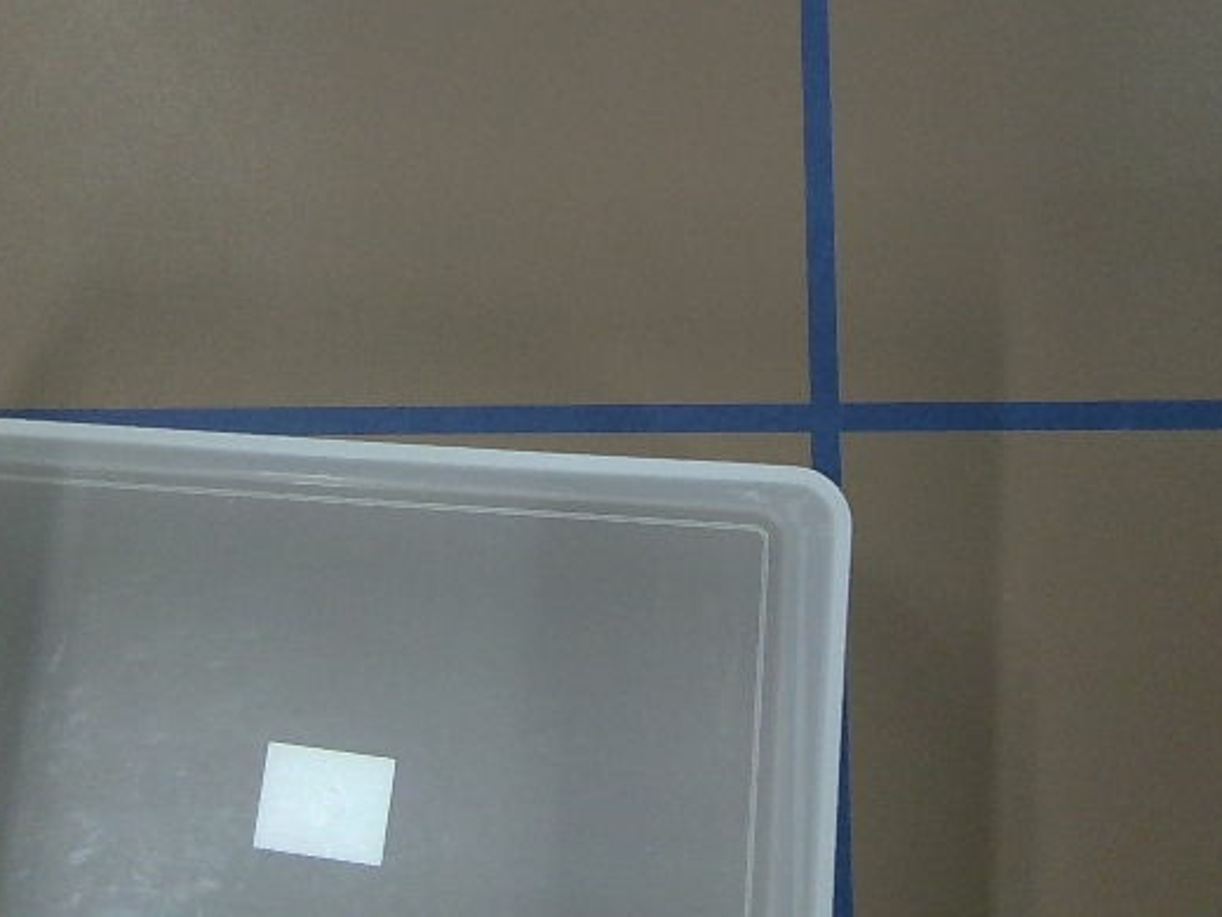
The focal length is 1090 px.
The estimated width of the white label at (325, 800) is 4.4 centimeters.
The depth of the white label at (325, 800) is 37.4 centimeters.
